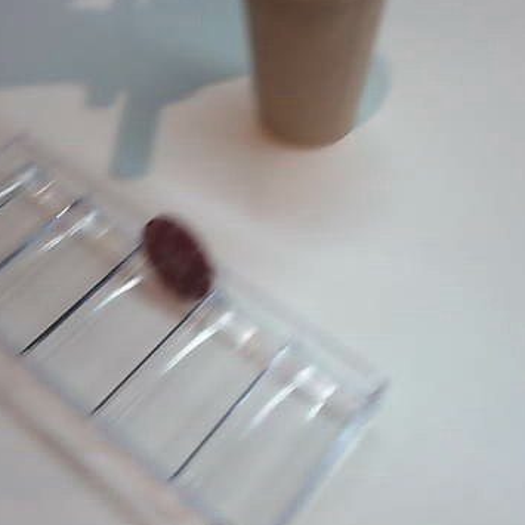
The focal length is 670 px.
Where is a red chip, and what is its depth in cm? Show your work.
Pixel: (179, 261)
Endpoints: (154, 219), (201, 297)
Span in pixels = √((201 - 154)² + (297 - 219)²) = 91 px
Real span ≈ 3.6 cm
Distance from the camera = focal length · real span / span in pixels = 670 · 3.6 / 91 = 26.5 cm
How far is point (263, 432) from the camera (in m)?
0.255
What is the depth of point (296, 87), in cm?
31.3
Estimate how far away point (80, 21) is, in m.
0.394
